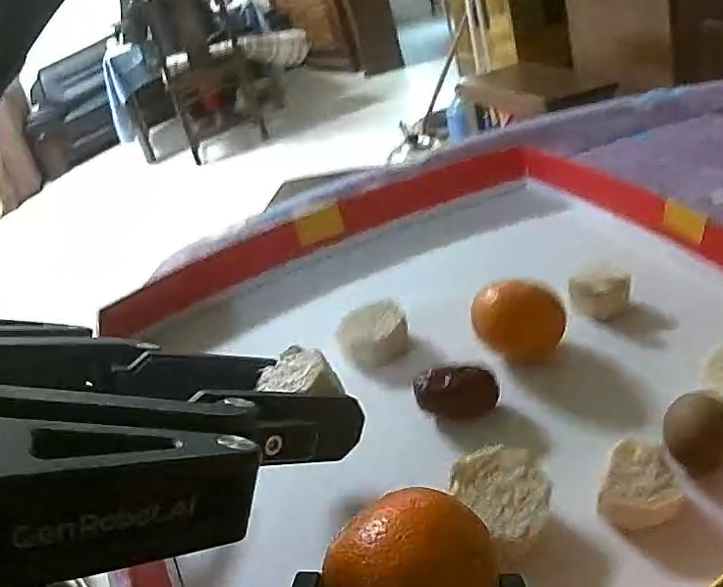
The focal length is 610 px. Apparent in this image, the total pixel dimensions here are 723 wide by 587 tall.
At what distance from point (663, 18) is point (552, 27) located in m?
0.809

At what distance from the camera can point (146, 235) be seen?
2492mm

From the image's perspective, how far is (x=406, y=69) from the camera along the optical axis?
146.99 inches

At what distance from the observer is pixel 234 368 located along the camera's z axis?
0.176m

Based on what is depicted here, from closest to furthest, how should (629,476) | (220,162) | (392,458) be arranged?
(629,476) → (392,458) → (220,162)

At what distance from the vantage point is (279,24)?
407.5 centimetres

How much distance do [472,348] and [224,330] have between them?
4.87 inches

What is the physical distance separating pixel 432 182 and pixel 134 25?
3.092m

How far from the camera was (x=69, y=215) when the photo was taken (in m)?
3.151

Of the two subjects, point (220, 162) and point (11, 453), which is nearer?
point (11, 453)

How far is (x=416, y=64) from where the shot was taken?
149.02 inches

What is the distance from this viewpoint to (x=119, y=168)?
3.565m

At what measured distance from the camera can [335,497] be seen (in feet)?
0.606

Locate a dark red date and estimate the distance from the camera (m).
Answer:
(457, 391), 0.194 m

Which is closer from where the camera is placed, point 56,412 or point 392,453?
point 56,412

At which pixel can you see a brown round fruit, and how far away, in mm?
(699, 433), 154 mm

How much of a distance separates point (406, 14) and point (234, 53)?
149.4cm

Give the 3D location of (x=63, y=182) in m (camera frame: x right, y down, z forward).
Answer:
(-2.060, -0.877, 3.852)

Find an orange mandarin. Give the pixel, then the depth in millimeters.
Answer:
(413,577), 92 millimeters

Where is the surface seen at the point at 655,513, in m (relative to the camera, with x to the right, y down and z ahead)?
(0.080, 0.056, 0.141)
